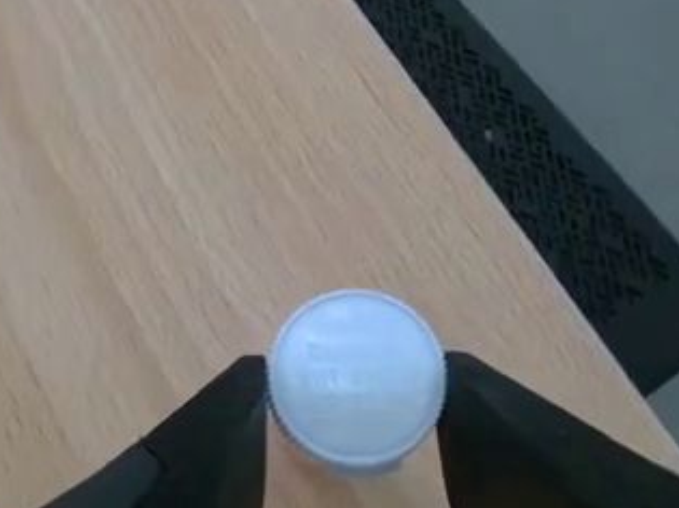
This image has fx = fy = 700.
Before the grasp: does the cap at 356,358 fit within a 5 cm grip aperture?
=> Yes
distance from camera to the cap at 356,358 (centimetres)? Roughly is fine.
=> 10 cm
